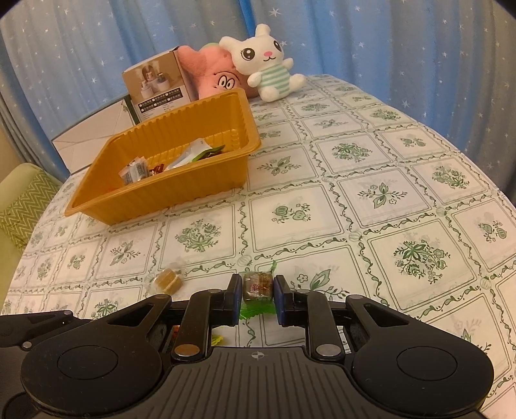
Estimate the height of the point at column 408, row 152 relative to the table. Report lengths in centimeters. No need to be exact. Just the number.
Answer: 0
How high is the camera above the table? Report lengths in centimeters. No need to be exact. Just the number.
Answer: 17
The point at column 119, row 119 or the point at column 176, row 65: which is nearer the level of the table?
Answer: point at column 119, row 119
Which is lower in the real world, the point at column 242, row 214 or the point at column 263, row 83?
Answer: point at column 242, row 214
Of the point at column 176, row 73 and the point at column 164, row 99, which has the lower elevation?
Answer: point at column 164, row 99
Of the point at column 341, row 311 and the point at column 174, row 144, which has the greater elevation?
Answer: point at column 341, row 311
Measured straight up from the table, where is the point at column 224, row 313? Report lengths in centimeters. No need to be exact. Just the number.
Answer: 9
